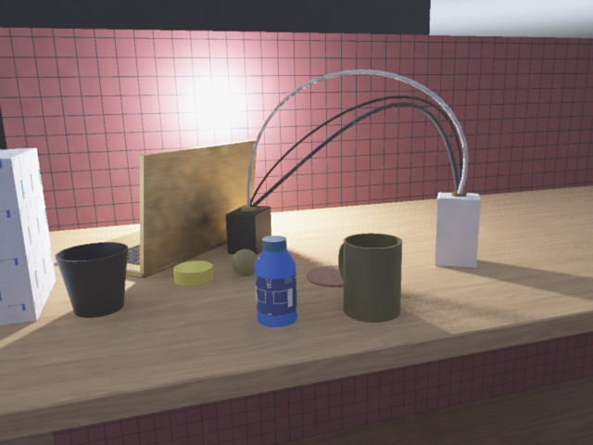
what is distance of the laptop at (186, 204) to the camera It's about 833 millimeters away.
Let me know the depth of the cylinder at (193, 273). Approximately 738 millimeters.
Depth reading at the point at (238, 170)? The point at (238, 170) sits about 948 millimeters away.
For this image, determine the depth of the bottle at (276, 284). It's about 586 millimeters away.
Compute the norm of the vector from the point at (258, 287) to the bottle at (276, 284). My estimate is 26 millimeters.
